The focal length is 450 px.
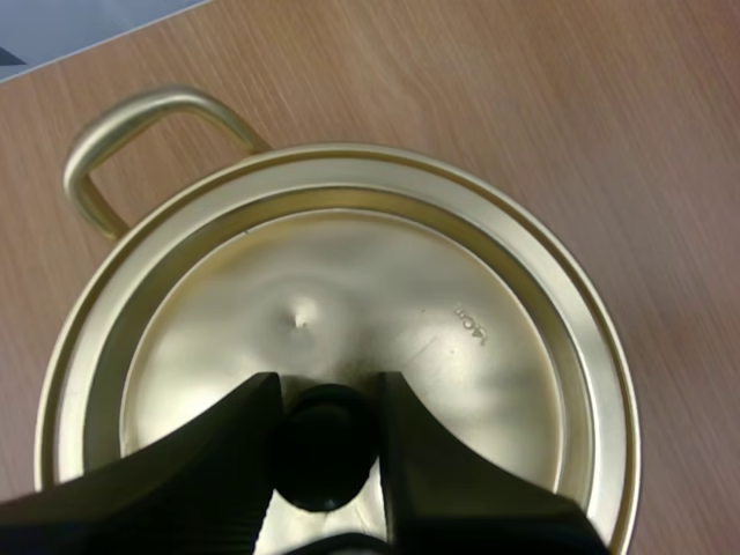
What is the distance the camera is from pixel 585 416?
0.421 ft

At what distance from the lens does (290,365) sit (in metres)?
0.14

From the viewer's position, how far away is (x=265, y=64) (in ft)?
0.67

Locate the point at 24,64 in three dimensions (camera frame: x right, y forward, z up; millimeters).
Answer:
(-163, 206, 98)

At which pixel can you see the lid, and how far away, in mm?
[347, 289], 141 mm

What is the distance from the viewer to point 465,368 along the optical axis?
0.14 metres

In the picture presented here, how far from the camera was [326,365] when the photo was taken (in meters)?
0.14

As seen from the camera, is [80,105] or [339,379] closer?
[339,379]

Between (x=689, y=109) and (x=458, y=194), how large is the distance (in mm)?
146

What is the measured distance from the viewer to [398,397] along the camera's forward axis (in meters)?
0.11

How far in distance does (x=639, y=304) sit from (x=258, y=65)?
20.2 centimetres

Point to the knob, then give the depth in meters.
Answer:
(323, 445), 0.113 meters

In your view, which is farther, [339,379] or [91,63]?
[91,63]

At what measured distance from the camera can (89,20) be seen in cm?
20.8

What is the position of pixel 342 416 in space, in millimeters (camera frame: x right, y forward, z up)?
(-9, 115, -36)

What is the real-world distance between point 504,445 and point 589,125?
14.7cm

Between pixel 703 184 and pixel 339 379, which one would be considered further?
pixel 703 184

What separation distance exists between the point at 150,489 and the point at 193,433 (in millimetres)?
25

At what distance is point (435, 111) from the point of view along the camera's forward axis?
0.663 feet
